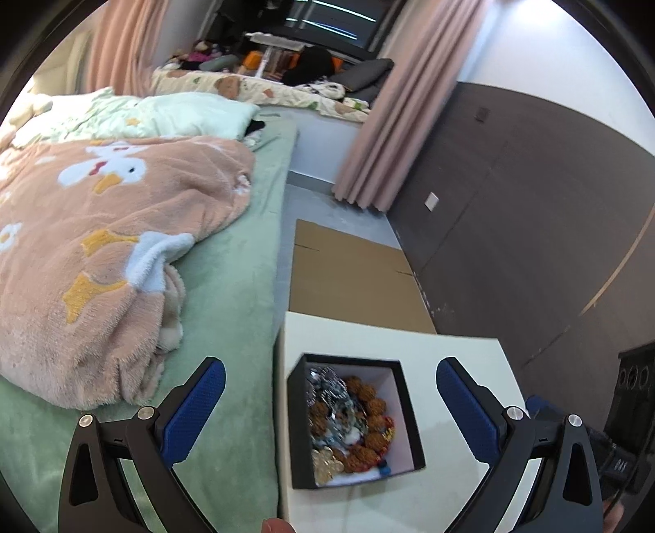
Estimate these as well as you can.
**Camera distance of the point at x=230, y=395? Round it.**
9 in

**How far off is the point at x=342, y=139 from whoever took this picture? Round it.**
58 in

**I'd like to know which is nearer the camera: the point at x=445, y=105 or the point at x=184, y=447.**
the point at x=184, y=447

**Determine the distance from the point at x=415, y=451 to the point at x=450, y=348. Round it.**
9 in

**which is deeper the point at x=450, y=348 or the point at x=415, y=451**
the point at x=450, y=348

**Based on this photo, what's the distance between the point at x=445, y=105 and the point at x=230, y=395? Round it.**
74 in

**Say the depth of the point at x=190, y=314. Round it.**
10 in

